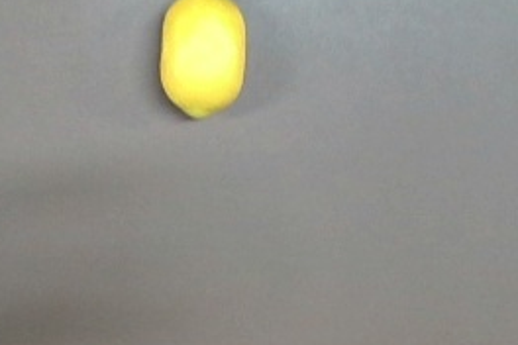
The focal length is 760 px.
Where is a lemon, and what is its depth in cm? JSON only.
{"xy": [203, 26], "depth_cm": 49.9}
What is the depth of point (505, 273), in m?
0.596
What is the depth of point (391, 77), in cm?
55.9
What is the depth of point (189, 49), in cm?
50.3
